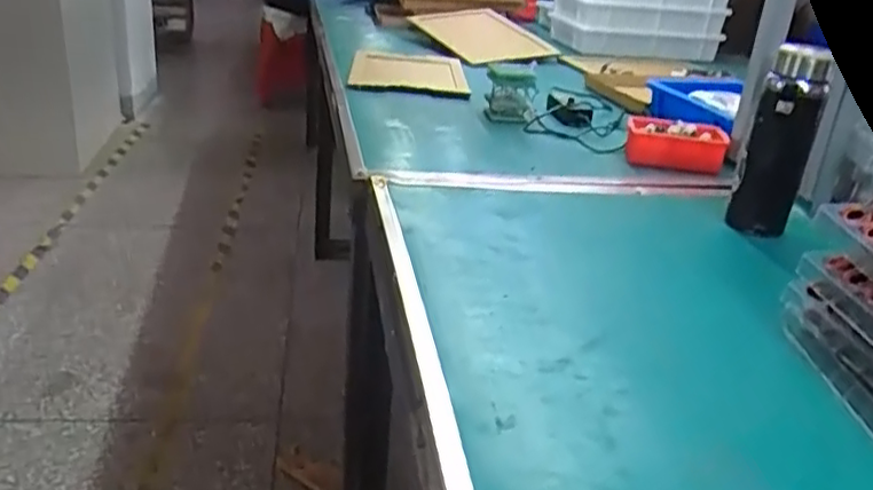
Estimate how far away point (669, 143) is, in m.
1.100
